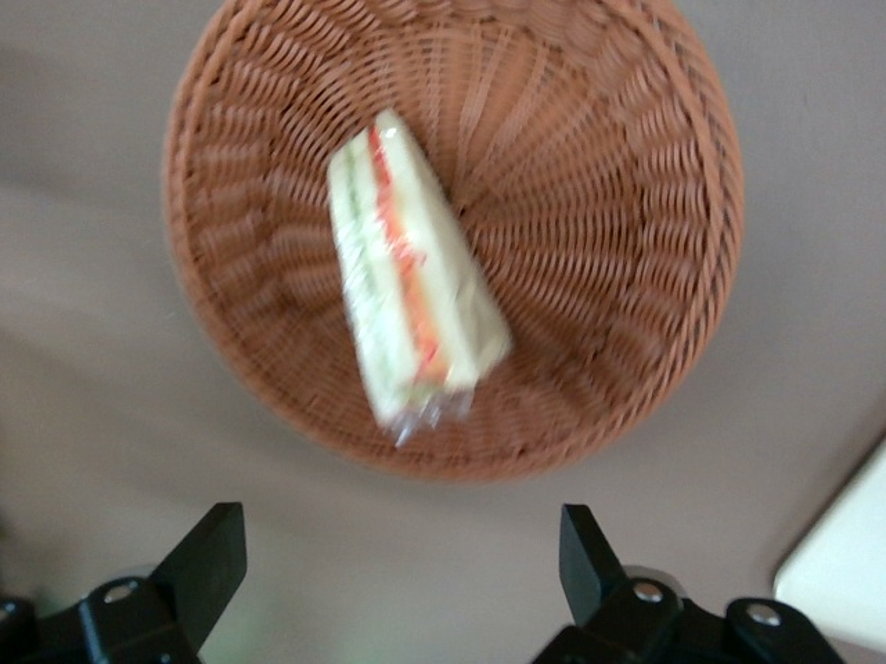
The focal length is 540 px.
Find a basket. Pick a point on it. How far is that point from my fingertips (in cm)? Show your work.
Where the fingertips would meet: at (407, 511), depth ~ 16.3 cm
Basket: at (625, 208), depth ~ 29.0 cm
Ahead = object depth - fingertip depth = 29.0 - 16.3 = 12.7 cm
Right of the fingertips ~ 10.9 cm
Down from the fingertips ~ -12.3 cm
Distance = sqrt(ahead**2 + right**2 + down**2) = sqrt(12.7**2 + 10.9**2 + (-12.3)**2) = 20.8 cm
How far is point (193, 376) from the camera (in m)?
0.394
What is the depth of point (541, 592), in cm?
44.2
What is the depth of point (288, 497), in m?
0.433
